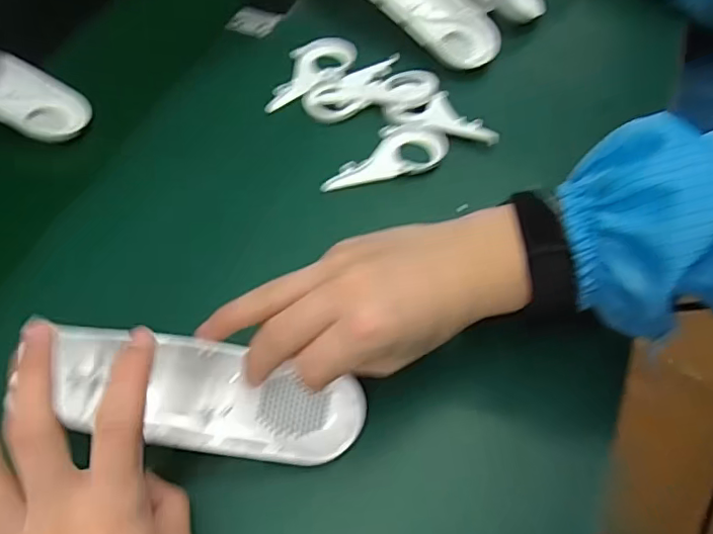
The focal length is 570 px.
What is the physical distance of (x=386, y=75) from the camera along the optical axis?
475 millimetres

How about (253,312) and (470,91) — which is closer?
(253,312)

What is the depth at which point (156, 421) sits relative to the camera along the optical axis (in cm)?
29.6

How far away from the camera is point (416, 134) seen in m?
0.435

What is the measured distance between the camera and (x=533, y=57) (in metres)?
0.497

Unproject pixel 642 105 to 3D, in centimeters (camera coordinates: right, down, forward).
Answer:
(22.8, -12.8, 45.3)

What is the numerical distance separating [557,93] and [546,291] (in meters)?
0.228

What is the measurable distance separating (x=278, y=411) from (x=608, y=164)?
8.39 inches

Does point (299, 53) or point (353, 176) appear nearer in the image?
point (353, 176)

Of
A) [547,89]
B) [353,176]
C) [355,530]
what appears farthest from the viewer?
[547,89]

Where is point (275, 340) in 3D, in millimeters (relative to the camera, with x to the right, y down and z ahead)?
(-38, 35, 270)

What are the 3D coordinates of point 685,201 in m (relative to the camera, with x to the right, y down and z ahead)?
(0.138, -0.027, 0.239)

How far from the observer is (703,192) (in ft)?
0.777

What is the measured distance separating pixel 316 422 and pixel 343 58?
316 millimetres

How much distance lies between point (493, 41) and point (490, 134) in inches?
3.96

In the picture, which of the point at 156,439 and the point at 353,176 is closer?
the point at 156,439

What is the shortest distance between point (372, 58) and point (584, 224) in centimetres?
30.1

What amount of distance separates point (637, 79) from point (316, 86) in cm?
26.6

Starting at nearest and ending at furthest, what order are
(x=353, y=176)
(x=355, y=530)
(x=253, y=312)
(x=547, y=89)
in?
(x=253, y=312) < (x=355, y=530) < (x=353, y=176) < (x=547, y=89)

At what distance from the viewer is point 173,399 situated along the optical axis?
30.4 centimetres

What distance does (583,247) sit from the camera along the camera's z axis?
261 millimetres

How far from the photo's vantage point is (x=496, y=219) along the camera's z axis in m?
0.288

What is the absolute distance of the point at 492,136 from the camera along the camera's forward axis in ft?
1.401
